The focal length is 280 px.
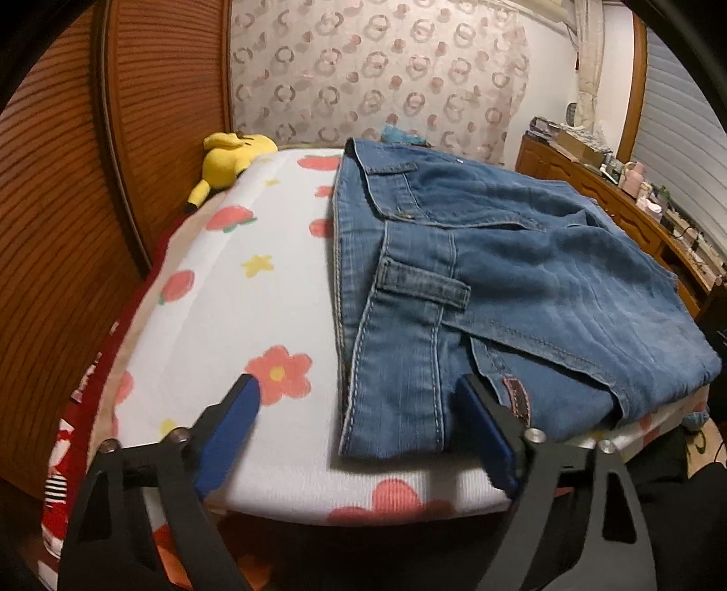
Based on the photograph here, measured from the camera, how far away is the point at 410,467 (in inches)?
3.95

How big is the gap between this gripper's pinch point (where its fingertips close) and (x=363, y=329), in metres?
0.02

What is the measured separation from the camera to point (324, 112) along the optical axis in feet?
5.31

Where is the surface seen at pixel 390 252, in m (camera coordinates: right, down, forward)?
(0.017, -0.027, 0.138)

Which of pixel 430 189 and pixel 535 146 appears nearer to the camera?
pixel 430 189

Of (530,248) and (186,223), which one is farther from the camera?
(186,223)

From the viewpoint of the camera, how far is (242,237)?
20.4 centimetres

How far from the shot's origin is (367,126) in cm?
168.7

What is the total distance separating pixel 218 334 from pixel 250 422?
0.06 meters

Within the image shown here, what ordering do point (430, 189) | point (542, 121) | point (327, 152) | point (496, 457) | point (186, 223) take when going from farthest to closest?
point (542, 121), point (186, 223), point (327, 152), point (430, 189), point (496, 457)

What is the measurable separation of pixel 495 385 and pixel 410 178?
0.22m

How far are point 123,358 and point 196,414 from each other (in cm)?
38.9

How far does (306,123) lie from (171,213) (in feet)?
4.77

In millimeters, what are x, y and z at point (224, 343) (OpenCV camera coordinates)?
(-69, 20, 137)

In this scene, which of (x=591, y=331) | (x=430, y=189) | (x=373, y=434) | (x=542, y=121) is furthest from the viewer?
(x=542, y=121)

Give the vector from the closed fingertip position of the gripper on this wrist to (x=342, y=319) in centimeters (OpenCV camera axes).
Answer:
(-0.6, -2.8, 1.7)

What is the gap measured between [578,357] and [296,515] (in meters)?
0.17

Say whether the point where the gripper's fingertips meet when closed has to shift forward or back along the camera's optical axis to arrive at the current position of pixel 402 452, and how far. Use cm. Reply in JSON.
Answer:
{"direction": "back", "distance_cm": 3.3}

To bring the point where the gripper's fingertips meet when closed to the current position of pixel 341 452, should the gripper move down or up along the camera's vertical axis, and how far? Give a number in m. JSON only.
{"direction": "down", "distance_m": 0.021}

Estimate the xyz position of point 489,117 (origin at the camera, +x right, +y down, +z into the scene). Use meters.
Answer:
(0.970, -1.367, 1.521)

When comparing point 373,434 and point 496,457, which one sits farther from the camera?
point 373,434

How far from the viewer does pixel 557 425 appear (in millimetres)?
95

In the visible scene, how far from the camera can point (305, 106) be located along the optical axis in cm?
158.2

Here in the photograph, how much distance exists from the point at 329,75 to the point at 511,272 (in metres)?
2.01

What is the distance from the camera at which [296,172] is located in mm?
308

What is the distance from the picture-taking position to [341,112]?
63.80 inches

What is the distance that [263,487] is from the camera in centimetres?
9.0
